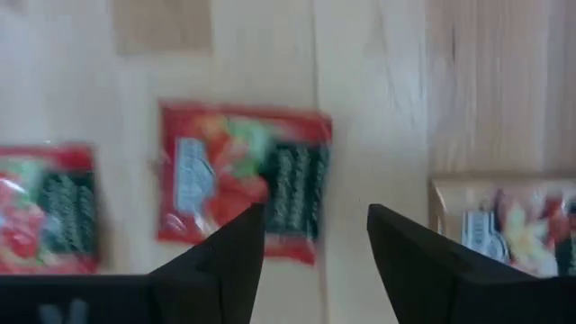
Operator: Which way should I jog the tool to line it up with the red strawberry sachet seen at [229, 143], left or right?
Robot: Left for the red strawberry sachet seen at [229, 143].
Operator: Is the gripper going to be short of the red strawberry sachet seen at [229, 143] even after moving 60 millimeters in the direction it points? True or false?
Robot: False
